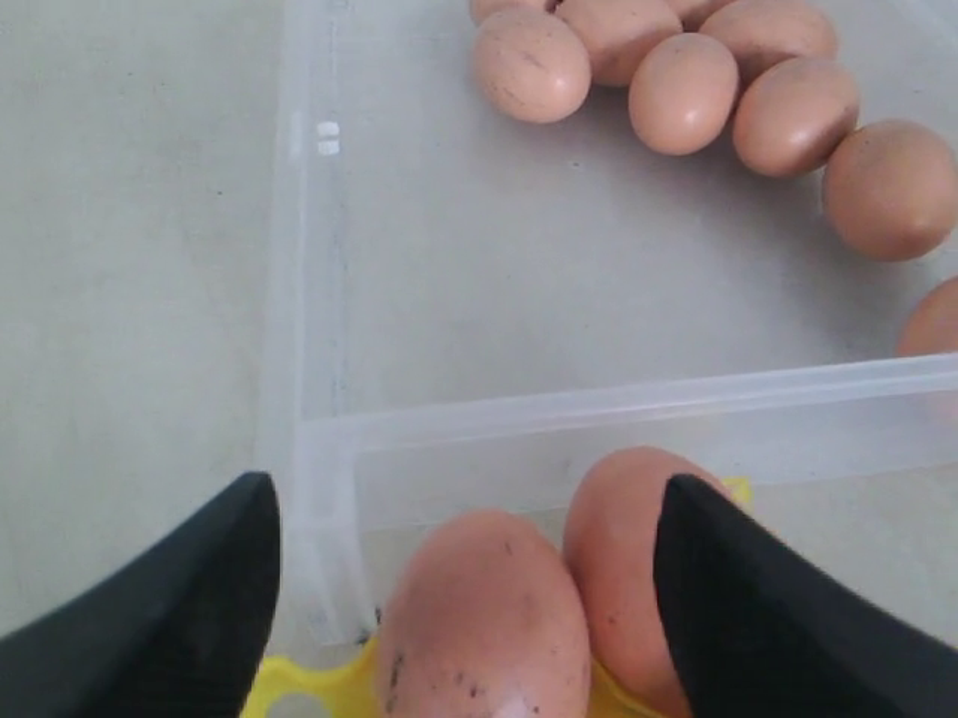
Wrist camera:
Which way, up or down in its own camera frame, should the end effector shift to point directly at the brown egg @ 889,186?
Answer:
up
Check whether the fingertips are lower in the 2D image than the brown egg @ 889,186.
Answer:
yes
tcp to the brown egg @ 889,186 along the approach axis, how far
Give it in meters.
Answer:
0.138
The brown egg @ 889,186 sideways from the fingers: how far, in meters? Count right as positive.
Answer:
+0.135
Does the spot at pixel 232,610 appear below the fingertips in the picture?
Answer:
yes
